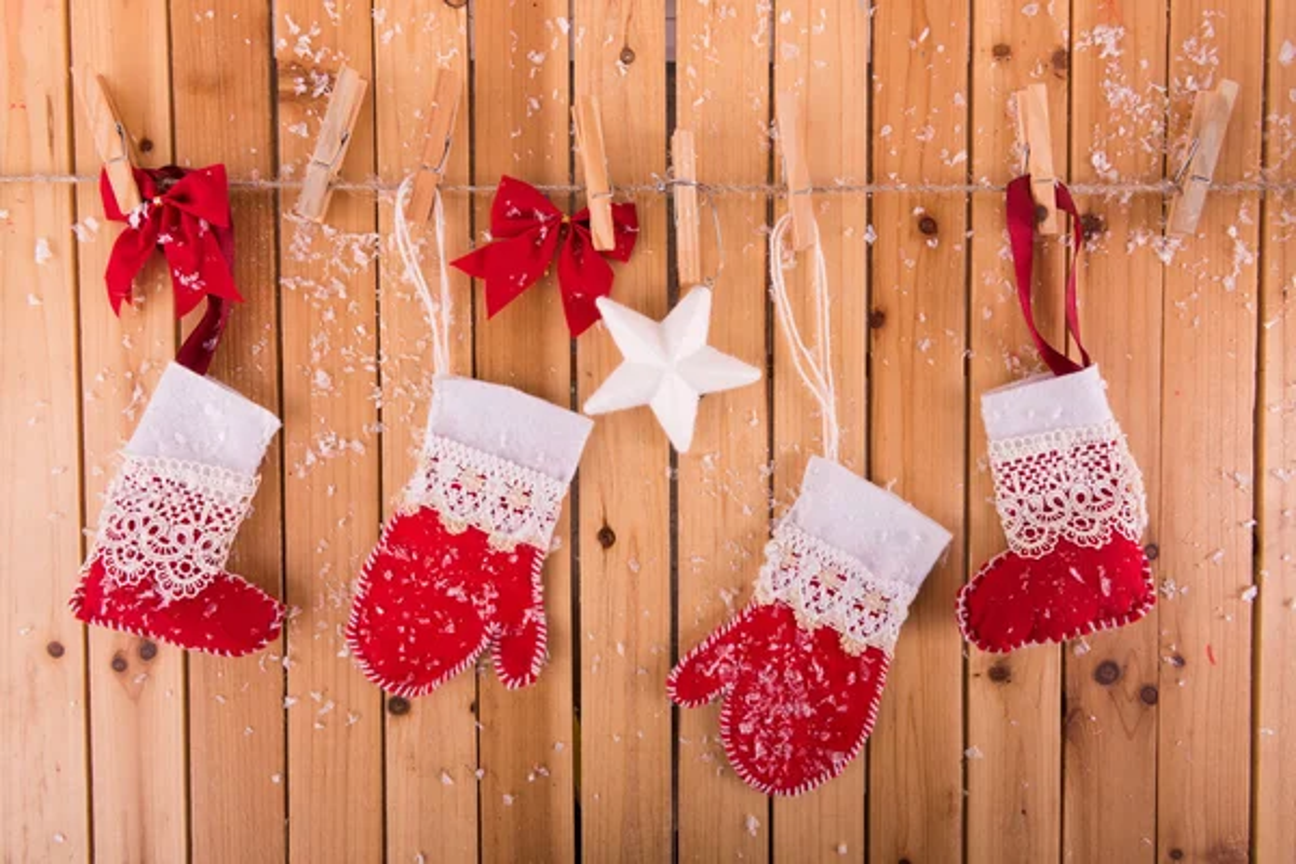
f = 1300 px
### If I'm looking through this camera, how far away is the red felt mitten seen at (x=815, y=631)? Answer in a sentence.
It's roughly 58.4 centimeters from the lens.

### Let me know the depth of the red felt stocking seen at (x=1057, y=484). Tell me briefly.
Close to 57.3 centimeters.

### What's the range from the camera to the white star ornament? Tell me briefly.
Close to 56.8 centimeters.

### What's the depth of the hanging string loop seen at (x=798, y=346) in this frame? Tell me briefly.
Maybe 60.3 centimeters.

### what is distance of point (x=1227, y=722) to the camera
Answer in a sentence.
It's roughly 61.9 centimeters from the lens.

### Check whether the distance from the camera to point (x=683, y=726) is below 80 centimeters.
yes

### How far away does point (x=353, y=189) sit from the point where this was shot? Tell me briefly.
59.9 centimeters.

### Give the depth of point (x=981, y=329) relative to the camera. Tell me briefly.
Depth: 60.8 centimeters.

